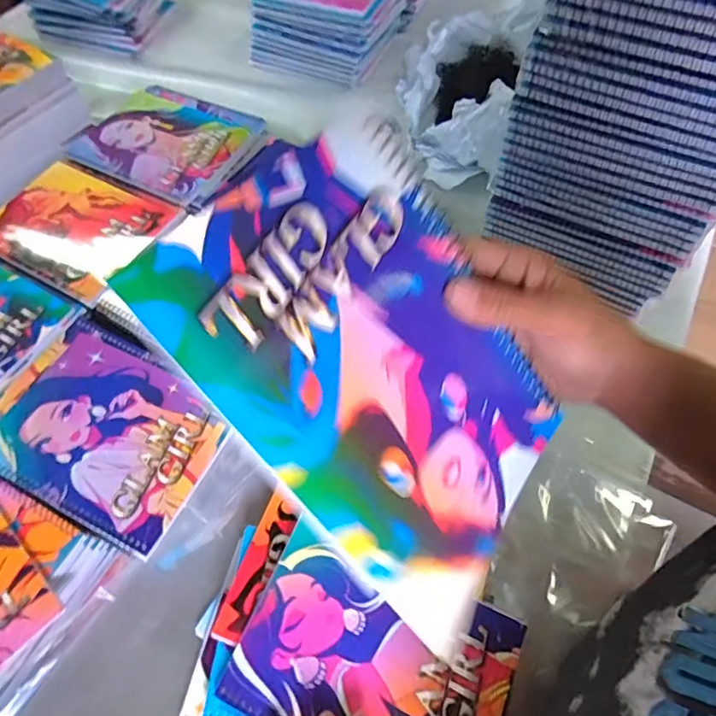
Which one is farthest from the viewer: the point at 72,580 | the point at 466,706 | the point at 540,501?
the point at 540,501

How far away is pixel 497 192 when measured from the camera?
0.544m

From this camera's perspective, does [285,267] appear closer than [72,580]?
Yes

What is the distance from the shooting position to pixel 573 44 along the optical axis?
395mm

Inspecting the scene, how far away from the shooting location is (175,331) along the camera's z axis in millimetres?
168

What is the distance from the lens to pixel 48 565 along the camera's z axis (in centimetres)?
42.3

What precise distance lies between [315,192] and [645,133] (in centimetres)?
34.0

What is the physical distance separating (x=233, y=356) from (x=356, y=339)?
59 mm

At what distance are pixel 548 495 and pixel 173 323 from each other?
44.1 cm

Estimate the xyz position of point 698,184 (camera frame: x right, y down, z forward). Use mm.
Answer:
(281, -144, 431)

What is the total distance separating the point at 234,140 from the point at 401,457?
57.7 cm

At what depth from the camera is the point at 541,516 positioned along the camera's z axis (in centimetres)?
50.9

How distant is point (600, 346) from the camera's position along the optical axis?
24.5 centimetres

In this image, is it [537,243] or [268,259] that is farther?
[537,243]

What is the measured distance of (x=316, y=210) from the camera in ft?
0.711

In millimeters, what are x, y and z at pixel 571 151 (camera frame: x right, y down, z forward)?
(191, -185, 468)

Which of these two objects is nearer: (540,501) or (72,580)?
(72,580)

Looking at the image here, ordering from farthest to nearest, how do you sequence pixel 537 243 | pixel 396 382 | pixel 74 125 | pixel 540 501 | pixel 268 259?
1. pixel 74 125
2. pixel 537 243
3. pixel 540 501
4. pixel 396 382
5. pixel 268 259

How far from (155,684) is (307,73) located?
0.843m

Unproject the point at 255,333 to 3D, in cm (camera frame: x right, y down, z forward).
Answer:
(-3.7, -0.9, 18.7)

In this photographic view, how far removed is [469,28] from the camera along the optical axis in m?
0.742

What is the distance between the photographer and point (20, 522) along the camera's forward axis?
1.440ft

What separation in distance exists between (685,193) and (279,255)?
0.403 metres
